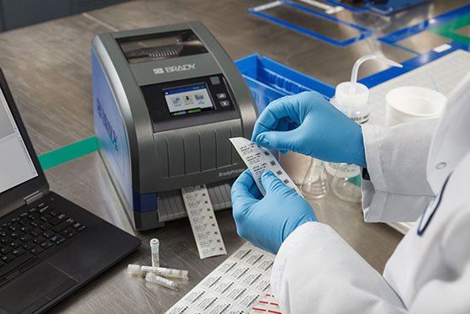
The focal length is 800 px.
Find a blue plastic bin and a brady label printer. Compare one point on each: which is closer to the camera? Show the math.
Blue plastic bin: at (276, 80), depth: about 160.0 cm
Brady label printer: at (167, 118), depth: about 132.5 cm
Compare the depths: 132.5 < 160.0
Closer to the camera: brady label printer
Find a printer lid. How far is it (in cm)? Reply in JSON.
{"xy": [161, 45], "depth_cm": 149.6}
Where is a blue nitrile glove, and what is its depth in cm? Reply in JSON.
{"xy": [310, 130], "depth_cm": 124.7}
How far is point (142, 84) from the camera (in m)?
1.353
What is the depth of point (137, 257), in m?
1.311
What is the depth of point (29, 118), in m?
1.665
